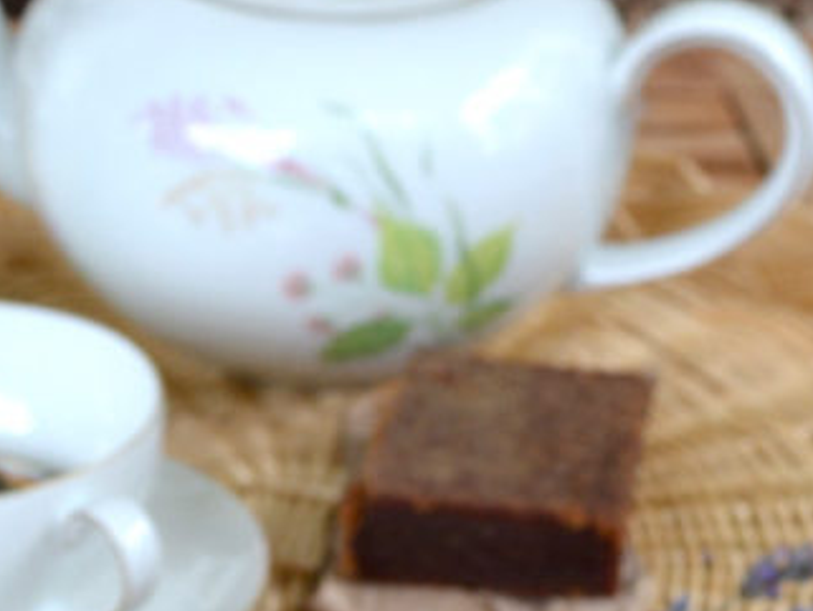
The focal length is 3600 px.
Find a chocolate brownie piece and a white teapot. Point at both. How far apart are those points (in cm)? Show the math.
Chocolate brownie piece: at (497, 477), depth ≈ 83.5 cm
White teapot: at (333, 115), depth ≈ 88.3 cm
Gap in the image plane ≈ 9.5 cm
Depth gap = 88.3 − 83.5 = 4.8 cm
Total distance = √(gap in the image plane² + depth gap²) = √(9.5² + 4.8²) = 10.6 cm
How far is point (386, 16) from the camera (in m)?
0.904
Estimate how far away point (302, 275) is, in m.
0.897
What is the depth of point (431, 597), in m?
0.827
